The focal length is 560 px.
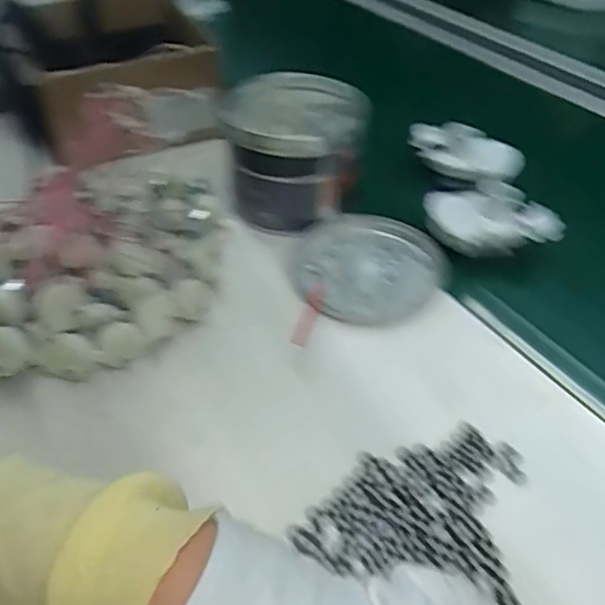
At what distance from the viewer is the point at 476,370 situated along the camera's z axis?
0.45 m

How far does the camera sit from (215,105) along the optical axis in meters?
0.57

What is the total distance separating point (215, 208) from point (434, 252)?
209 mm

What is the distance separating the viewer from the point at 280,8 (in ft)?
3.48

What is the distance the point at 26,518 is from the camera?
0.22 m

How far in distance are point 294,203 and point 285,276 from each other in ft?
0.25

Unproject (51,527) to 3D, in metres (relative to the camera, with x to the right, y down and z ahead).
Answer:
(-0.096, 0.086, 0.215)

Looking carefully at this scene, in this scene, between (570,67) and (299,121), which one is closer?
(299,121)

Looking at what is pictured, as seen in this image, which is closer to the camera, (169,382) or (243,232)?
(169,382)

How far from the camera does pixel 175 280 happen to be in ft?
1.50

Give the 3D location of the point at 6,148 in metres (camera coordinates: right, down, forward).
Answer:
(-0.376, -0.195, 0.716)

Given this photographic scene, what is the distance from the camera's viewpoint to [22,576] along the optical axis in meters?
0.21

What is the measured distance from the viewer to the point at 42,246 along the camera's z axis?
433mm

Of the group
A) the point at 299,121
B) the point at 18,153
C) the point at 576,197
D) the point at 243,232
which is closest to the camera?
the point at 243,232

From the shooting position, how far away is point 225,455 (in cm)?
40.4

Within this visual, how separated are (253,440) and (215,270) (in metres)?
0.16

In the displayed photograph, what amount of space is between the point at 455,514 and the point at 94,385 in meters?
0.26

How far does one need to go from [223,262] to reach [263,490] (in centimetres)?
20.0

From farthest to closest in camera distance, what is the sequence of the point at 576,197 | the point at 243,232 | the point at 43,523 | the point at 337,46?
1. the point at 337,46
2. the point at 576,197
3. the point at 243,232
4. the point at 43,523

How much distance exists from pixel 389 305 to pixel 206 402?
6.72 inches

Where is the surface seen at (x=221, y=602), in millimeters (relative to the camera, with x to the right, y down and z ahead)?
(-26, 97, 182)

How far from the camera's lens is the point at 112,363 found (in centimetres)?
41.3

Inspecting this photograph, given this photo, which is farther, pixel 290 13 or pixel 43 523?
pixel 290 13
